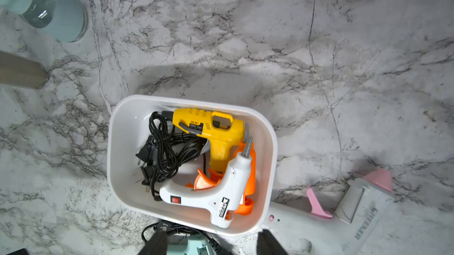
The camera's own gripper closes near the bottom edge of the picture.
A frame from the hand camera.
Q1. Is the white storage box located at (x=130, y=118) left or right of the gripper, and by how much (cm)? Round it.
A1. 14 to the left

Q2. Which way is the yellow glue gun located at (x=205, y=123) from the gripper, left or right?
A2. left

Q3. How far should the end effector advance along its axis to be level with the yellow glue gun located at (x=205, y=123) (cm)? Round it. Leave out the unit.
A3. 17

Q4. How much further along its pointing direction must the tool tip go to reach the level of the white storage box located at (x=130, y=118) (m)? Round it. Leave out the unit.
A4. 0.21

